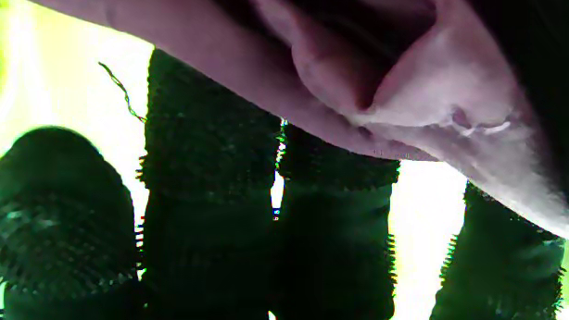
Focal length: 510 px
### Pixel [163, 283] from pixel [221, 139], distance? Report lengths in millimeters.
30 mm.

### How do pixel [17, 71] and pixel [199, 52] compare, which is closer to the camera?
Pixel [199, 52].

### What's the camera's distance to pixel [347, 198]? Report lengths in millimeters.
106 mm.

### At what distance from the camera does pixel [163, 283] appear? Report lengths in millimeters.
99 mm.

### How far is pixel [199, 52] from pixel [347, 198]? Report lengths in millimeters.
43 mm.

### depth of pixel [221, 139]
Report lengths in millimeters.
95 mm.

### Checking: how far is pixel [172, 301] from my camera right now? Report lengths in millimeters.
99 mm.

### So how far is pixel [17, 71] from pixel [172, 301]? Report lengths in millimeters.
440 mm.

